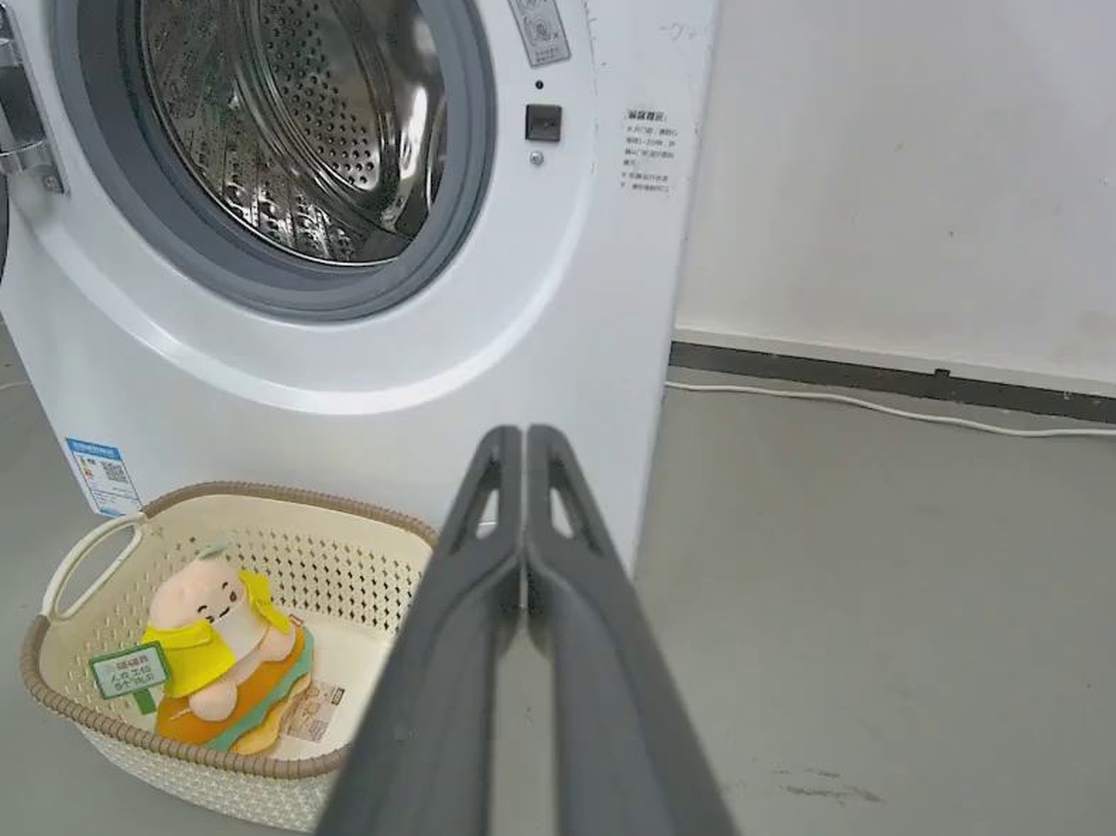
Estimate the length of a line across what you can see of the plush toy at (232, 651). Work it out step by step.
Physical size ≈ 14.0 cm
Edges: (147, 629), (308, 671)
Size in the image = √((308 − 147)² + (671 − 629)²) = 166 px
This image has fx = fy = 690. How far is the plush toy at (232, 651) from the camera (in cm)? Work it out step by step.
Distance = focal length × physical size / size in the image = 690 × 14.0 / 166 = 58.2 cm
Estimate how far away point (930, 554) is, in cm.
76.7
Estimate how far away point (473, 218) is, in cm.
48.3
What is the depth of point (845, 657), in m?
0.662
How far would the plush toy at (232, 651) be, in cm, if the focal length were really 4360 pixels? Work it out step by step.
Distance = focal length × physical size / size in the image = 4360 × 14.0 / 166 = 367.7 cm
